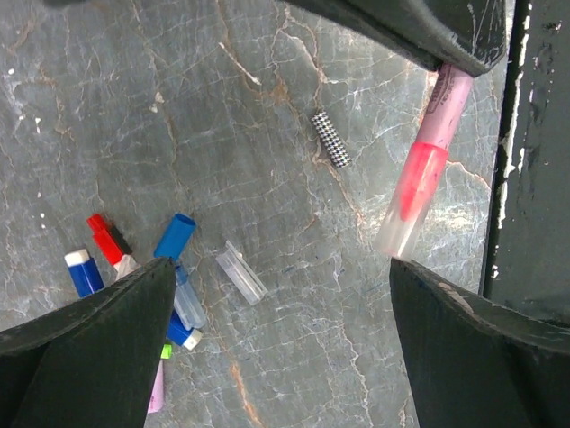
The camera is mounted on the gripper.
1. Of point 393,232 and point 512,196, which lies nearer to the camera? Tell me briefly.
Checking point 393,232 against point 512,196, the one with less depth is point 393,232.
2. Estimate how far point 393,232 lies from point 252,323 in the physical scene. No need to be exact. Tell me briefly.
Going straight from point 252,323 to point 393,232 covers 164 mm.
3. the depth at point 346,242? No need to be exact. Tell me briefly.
Point 346,242 sits 254 mm from the camera.
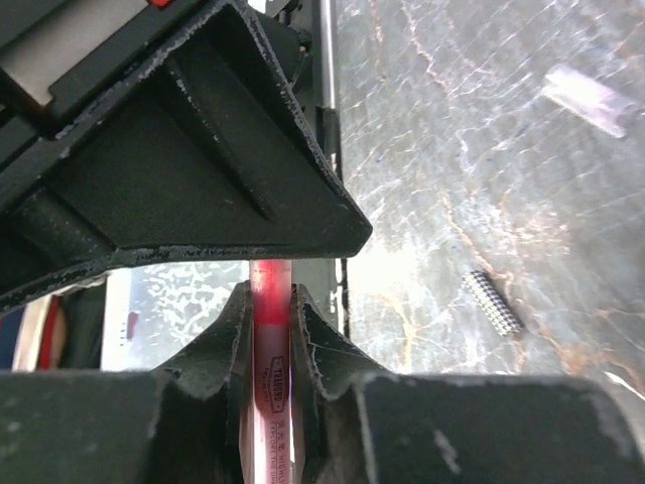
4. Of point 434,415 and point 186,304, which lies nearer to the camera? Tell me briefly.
Checking point 434,415 against point 186,304, the one with less depth is point 434,415.
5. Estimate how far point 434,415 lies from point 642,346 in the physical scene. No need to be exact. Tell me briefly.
Going straight from point 642,346 to point 434,415 covers 194 mm.
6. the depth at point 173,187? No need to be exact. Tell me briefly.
Point 173,187 sits 101 mm from the camera.
